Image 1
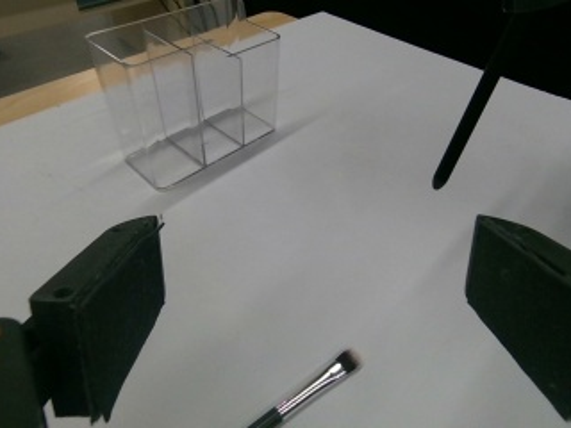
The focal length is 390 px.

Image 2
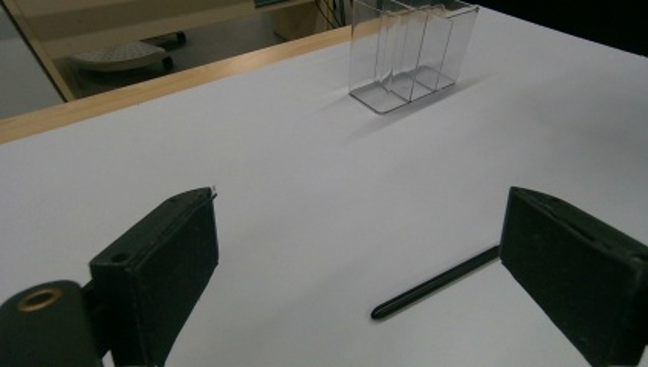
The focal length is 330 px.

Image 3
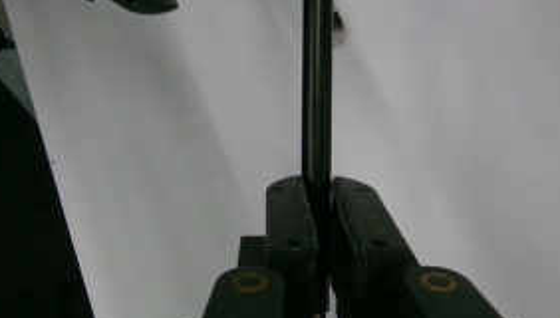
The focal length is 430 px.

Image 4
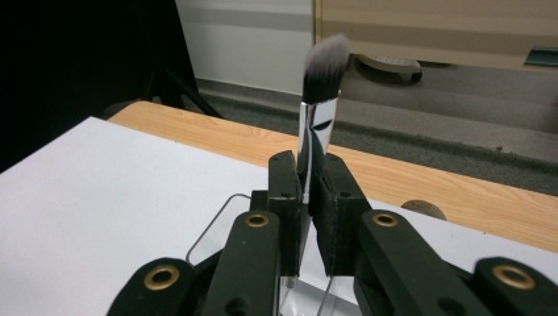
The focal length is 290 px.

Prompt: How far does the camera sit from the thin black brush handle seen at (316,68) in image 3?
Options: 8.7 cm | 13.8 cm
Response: 8.7 cm

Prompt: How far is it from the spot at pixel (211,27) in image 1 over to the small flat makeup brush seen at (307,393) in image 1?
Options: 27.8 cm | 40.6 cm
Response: 27.8 cm

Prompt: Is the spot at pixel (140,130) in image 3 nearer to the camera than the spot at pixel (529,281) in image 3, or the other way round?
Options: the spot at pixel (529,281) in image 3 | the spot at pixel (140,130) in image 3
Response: the spot at pixel (529,281) in image 3

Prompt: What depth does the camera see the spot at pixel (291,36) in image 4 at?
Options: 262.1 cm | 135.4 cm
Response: 135.4 cm

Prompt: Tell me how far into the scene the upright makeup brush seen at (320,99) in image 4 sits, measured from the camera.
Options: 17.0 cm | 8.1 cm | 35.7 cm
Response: 8.1 cm

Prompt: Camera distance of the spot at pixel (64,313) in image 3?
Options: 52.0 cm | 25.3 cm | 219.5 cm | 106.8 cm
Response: 25.3 cm

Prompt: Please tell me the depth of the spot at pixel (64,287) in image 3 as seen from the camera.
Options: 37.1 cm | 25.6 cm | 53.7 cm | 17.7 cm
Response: 25.6 cm

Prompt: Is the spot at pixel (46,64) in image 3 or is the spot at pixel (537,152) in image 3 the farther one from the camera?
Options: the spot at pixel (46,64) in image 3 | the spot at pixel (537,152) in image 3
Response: the spot at pixel (46,64) in image 3

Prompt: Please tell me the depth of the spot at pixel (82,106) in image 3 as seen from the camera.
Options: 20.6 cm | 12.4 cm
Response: 20.6 cm

